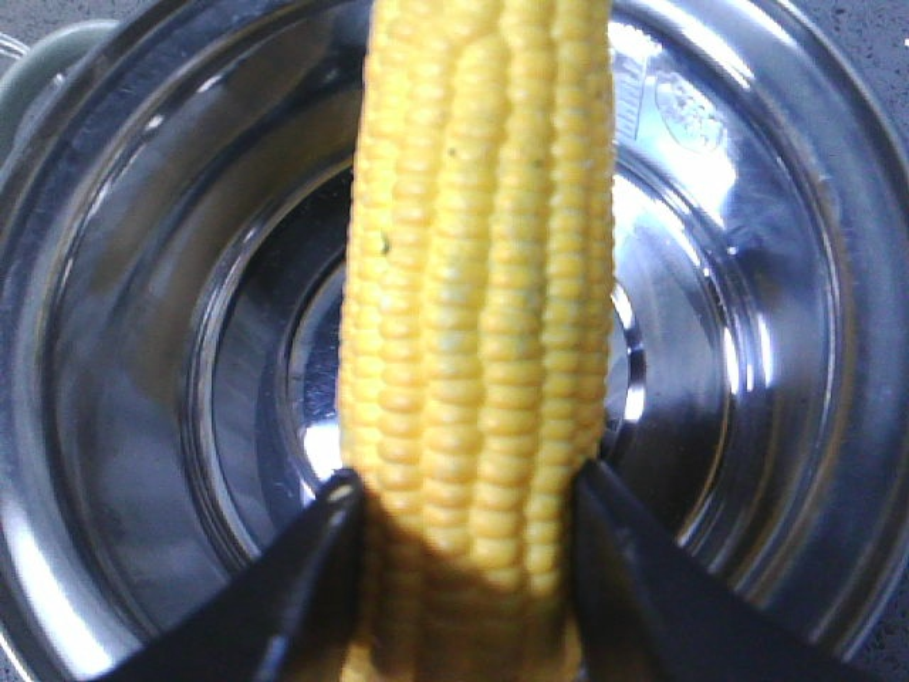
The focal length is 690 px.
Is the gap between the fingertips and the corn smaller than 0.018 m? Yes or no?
no
